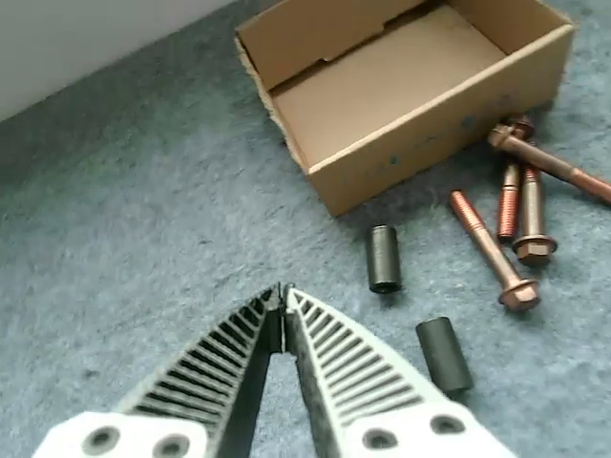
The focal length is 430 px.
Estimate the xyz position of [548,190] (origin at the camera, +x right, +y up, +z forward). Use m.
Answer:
(0.132, 0.021, 0.235)

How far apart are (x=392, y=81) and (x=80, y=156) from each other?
0.917 ft

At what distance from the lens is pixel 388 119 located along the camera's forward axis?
0.290 m

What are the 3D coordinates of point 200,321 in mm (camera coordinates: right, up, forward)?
(-66, -58, 270)

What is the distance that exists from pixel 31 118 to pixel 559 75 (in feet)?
1.550

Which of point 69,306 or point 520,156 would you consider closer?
point 520,156

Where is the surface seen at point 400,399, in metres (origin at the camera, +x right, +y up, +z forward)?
(0.018, -0.033, 0.083)

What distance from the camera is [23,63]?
424 mm

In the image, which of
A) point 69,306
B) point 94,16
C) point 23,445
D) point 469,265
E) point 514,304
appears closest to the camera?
point 514,304

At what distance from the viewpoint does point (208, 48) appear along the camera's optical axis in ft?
1.314

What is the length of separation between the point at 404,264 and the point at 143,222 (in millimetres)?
198

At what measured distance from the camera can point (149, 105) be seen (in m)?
0.391

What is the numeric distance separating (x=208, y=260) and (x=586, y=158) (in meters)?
0.233

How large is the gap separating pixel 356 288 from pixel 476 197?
0.086 metres

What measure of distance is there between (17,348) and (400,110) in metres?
0.318

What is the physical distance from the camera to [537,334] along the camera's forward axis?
206 millimetres

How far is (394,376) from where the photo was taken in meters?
0.090

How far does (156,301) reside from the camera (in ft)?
0.947

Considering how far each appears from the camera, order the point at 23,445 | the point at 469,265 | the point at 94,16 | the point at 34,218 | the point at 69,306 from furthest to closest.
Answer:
the point at 94,16
the point at 34,218
the point at 69,306
the point at 23,445
the point at 469,265

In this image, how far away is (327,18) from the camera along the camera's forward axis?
0.992 feet

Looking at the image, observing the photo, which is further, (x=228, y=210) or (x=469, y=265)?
(x=228, y=210)

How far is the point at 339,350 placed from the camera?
0.099 m

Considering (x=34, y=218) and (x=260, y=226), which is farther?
(x=34, y=218)
